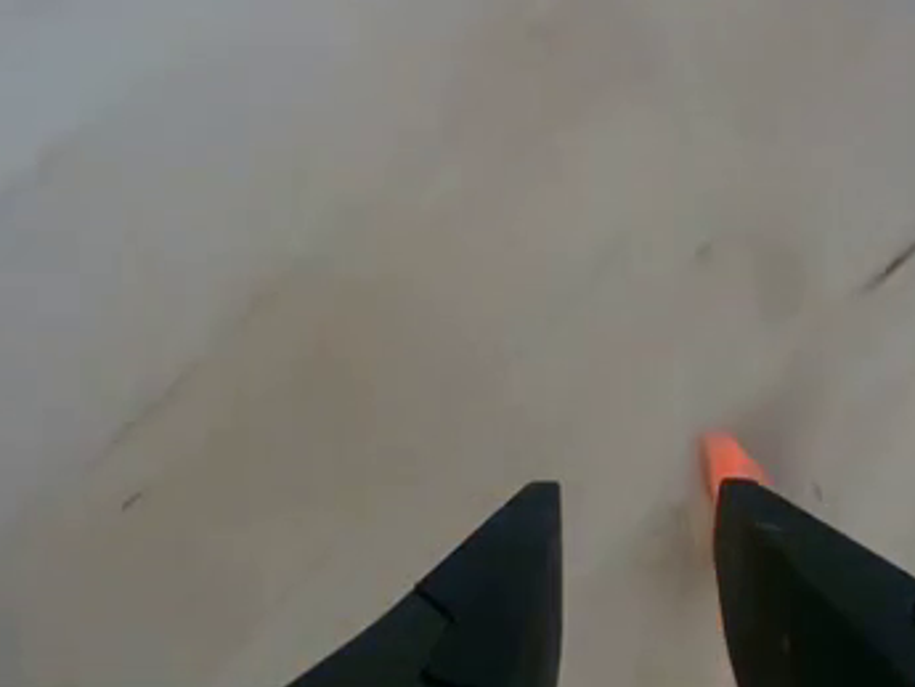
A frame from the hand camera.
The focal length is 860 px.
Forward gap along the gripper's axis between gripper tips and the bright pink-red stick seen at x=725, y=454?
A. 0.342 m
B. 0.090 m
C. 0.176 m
B
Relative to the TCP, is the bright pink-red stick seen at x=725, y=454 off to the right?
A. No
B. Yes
B
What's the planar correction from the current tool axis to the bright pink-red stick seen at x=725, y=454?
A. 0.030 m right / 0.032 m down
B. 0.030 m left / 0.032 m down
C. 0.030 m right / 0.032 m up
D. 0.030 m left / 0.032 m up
A
